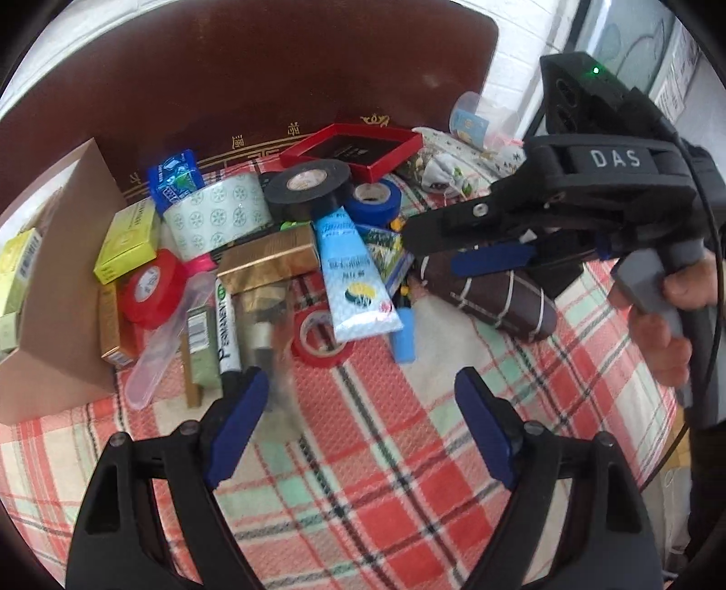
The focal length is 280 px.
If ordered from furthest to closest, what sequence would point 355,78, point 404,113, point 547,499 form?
1. point 404,113
2. point 355,78
3. point 547,499

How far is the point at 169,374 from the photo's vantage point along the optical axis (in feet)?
0.629

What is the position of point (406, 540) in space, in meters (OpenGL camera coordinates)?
(0.031, -0.173, -0.146)

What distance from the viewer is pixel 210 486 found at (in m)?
0.057

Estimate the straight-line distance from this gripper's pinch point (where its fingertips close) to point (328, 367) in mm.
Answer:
84

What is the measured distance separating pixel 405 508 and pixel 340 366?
121mm

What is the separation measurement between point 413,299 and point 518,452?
7.30 inches

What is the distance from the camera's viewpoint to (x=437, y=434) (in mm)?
190

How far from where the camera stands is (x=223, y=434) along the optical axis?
0.072m

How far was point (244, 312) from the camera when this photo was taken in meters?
0.197

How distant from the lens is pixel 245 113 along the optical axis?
25.7cm

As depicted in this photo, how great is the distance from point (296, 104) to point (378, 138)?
0.112 metres

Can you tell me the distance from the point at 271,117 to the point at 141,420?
1.150 feet

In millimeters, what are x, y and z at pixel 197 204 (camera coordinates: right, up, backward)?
(-126, 73, -178)

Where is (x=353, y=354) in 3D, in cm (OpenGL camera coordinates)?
(-0.8, -4.2, -21.7)

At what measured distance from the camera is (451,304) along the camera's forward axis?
243mm

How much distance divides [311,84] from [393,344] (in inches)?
11.95

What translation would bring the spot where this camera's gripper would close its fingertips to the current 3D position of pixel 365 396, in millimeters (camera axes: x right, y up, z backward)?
(2, -37, -71)

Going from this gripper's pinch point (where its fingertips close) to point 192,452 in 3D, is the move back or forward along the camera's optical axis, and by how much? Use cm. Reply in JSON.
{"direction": "back", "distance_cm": 6.9}

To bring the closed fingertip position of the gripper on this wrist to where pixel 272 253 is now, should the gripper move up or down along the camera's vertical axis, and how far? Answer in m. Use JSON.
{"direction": "up", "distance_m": 0.070}

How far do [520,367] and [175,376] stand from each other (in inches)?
11.99

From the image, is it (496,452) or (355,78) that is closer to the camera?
(496,452)

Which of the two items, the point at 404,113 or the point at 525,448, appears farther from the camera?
the point at 404,113

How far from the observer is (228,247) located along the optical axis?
0.208m

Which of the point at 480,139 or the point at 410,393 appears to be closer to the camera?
the point at 410,393

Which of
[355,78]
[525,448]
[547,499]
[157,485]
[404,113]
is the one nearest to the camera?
[547,499]

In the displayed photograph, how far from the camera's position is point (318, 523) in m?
0.149
